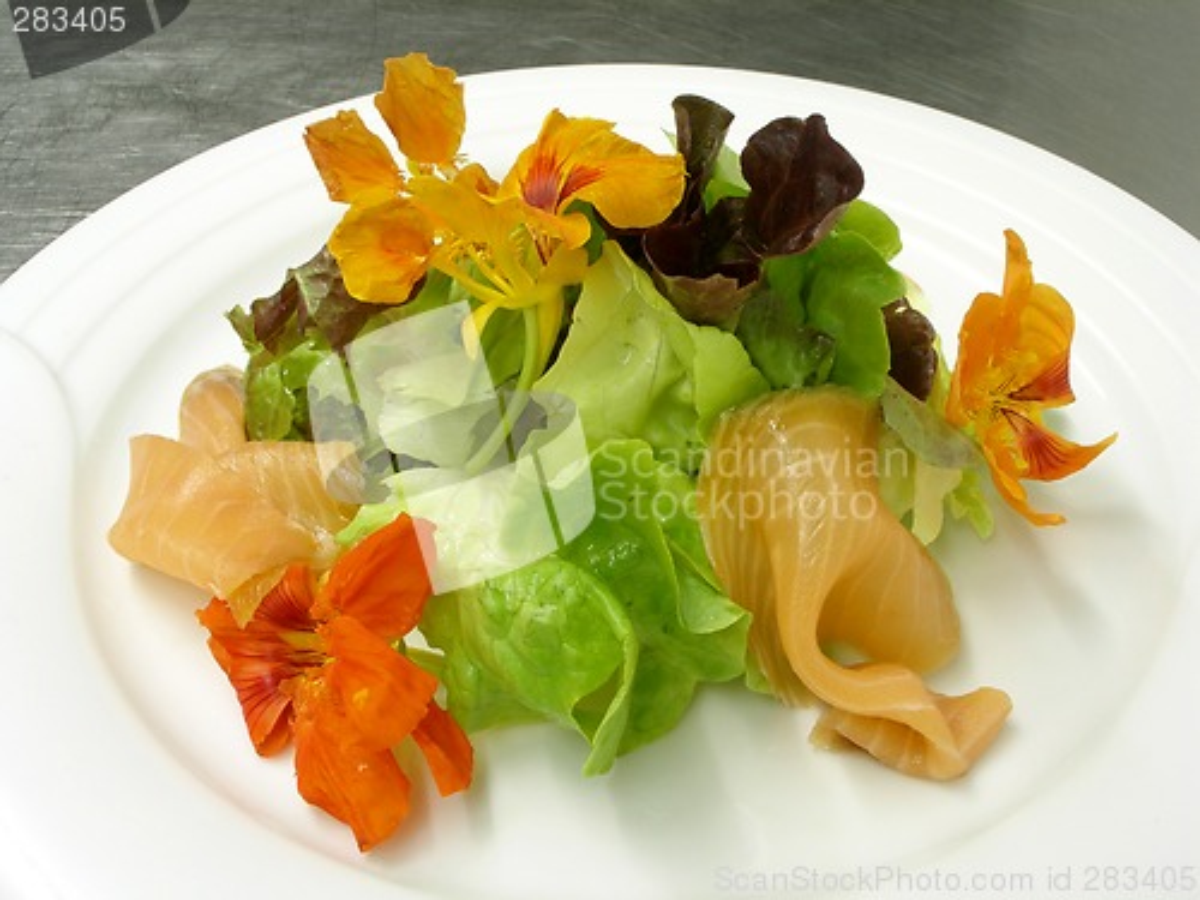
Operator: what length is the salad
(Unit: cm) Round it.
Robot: About 17 cm.
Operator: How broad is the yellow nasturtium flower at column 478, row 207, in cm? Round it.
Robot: About 6 cm.
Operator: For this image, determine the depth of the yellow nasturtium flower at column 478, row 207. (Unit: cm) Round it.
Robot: About 34 cm.
